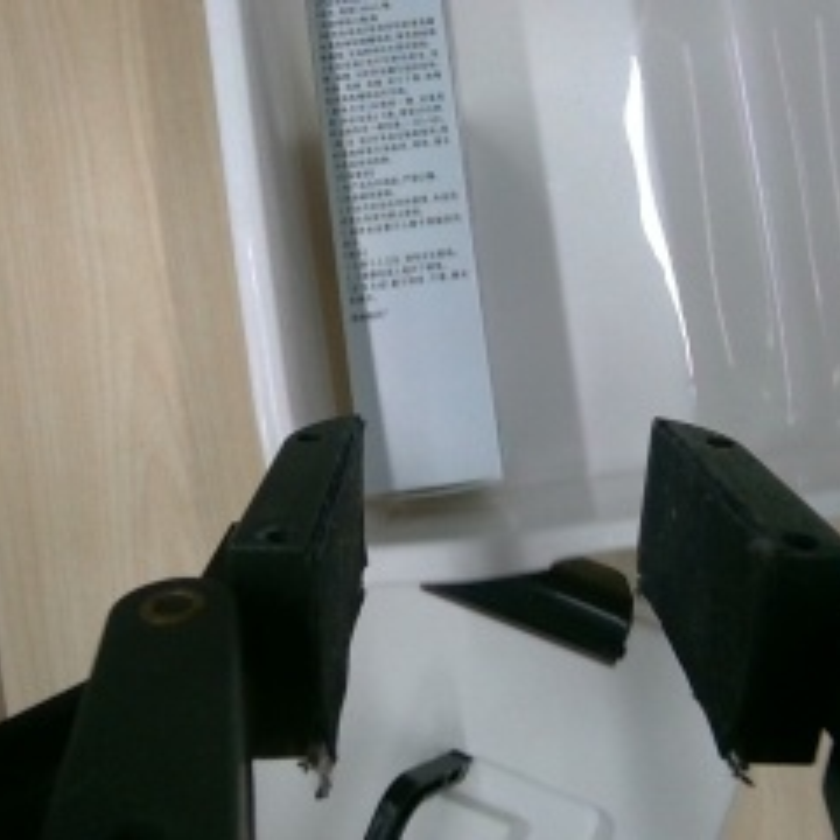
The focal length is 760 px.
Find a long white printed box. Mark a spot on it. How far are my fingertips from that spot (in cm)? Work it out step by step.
Where the fingertips would meet: pixel (489, 464), depth ≈ 11.2 cm
Long white printed box: pixel (407, 246), depth ≈ 18.8 cm
Ahead = object depth - fingertip depth = 18.8 - 11.2 = 7.6 cm
Right of the fingertips ≈ -1.4 cm
Down from the fingertips ≈ -4.9 cm
Total distance = sqrt(ahead^2 + right^2 + down^2) = sqrt(7.6^2 + (-1.4)^2 + (-4.9)^2) = 9.2 cm
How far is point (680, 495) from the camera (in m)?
0.09
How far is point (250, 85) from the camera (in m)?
0.16
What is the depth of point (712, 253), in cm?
28.1
